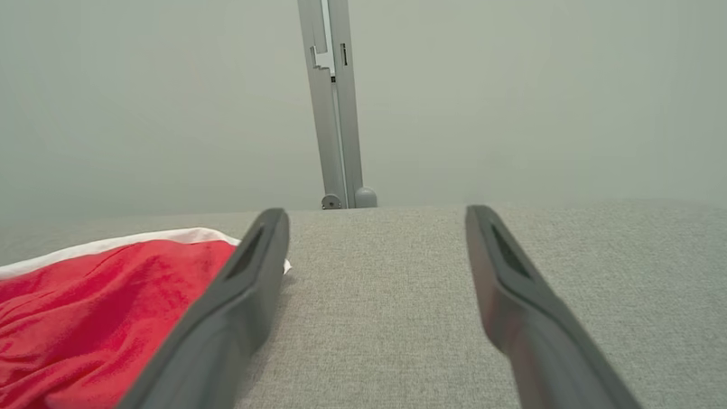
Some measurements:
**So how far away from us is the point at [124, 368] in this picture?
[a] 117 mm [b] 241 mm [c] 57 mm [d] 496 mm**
b

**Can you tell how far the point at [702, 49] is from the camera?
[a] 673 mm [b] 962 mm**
a

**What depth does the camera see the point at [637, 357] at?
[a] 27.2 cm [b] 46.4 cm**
a

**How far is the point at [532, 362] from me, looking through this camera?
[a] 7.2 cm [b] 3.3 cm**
a

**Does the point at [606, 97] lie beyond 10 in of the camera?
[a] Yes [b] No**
a

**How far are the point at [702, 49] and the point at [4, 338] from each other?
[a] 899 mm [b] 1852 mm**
a

